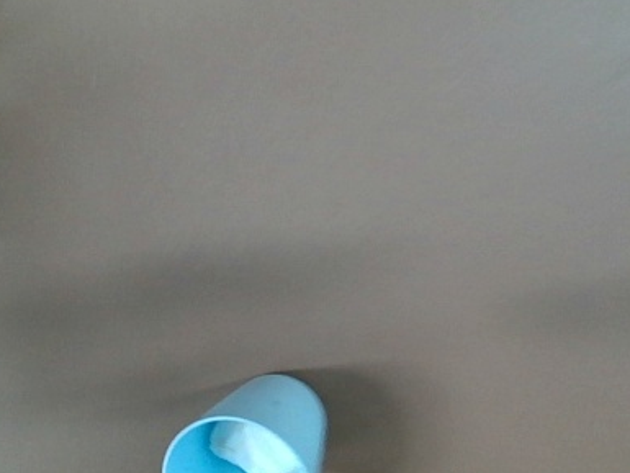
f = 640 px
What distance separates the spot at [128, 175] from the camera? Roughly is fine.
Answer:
I'd estimate 370 mm.
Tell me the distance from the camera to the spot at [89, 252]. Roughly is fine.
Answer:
Depth: 383 mm.
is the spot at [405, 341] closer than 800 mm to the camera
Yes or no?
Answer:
Yes
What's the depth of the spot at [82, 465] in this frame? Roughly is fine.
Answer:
Its depth is about 408 mm.
